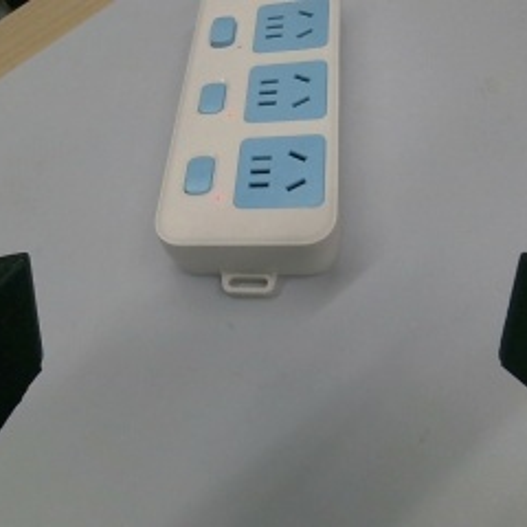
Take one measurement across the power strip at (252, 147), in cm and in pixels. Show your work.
Real span ≈ 6.9 cm
Endpoints: (173, 147), (337, 148)
Span in the image = √((337 − 173)² + (148 − 147)²) = 164 px
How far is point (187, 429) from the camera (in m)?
0.18
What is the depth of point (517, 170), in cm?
19.8
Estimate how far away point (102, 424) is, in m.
0.18
